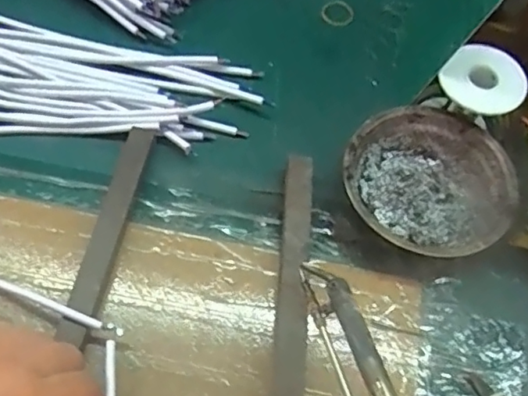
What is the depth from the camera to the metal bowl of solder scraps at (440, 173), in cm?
44.2
